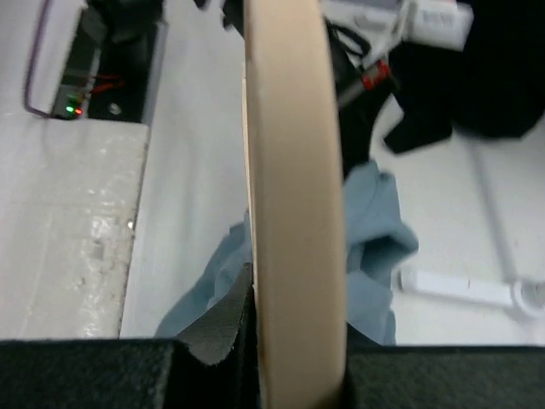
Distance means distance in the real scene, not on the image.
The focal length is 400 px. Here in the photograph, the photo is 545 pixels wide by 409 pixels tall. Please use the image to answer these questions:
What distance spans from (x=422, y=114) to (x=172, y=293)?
0.46 metres

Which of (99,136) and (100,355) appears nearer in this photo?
(100,355)

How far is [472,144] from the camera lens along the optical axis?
65.6 centimetres

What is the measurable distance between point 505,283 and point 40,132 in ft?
2.14

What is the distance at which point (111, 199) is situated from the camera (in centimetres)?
48.0

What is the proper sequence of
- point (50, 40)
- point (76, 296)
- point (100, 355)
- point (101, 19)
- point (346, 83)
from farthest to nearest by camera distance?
point (50, 40) > point (101, 19) > point (76, 296) > point (346, 83) > point (100, 355)

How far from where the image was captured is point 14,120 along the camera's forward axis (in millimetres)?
501

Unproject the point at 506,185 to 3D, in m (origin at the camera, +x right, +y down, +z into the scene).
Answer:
(0.376, -0.031, 0.631)

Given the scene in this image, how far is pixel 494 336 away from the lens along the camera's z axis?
50.7cm

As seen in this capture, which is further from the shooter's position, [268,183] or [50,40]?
[50,40]

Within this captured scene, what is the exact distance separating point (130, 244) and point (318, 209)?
44.8 centimetres

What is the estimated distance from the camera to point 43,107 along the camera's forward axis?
1.702 ft

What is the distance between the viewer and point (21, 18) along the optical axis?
572 mm

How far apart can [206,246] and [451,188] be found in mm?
383

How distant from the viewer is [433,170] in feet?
2.01

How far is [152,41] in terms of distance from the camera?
58.6cm

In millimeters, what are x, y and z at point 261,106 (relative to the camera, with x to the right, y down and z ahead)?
(-1, -12, 49)
